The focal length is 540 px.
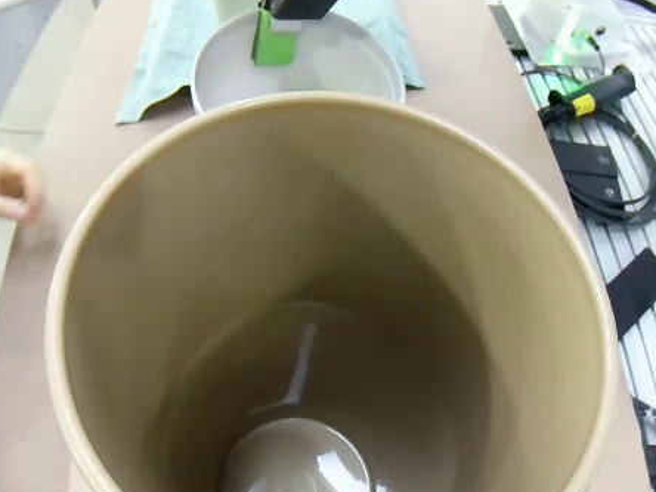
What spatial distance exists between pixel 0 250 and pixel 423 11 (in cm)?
161.3

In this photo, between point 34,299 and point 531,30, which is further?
point 531,30

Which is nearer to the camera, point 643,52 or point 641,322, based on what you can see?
point 641,322

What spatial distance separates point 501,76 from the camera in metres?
0.616

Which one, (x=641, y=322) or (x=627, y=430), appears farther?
(x=641, y=322)

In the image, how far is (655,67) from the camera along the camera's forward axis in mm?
850

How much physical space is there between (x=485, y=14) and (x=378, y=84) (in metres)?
0.492

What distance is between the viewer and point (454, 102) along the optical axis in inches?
23.29

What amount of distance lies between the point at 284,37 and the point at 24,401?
38.4 cm

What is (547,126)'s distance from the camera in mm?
747

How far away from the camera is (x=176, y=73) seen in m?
0.620

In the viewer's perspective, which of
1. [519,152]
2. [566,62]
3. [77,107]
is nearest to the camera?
[519,152]

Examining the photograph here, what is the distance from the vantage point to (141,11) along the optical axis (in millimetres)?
744

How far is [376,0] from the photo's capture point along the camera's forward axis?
0.671 metres

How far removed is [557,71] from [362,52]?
0.674 metres

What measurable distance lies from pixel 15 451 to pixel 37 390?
0.060 m

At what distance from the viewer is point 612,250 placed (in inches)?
25.35

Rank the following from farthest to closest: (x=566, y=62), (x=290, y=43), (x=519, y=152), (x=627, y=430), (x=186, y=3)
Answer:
1. (x=566, y=62)
2. (x=186, y=3)
3. (x=519, y=152)
4. (x=627, y=430)
5. (x=290, y=43)

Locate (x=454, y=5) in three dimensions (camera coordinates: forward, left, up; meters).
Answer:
(0.705, -0.176, 0.349)

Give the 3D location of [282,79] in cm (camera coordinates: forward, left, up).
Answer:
(31.6, 2.8, 10.2)

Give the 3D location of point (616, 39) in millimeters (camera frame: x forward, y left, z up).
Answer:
(833, -518, 391)

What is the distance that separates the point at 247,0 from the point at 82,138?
0.829 ft

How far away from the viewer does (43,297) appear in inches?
18.89
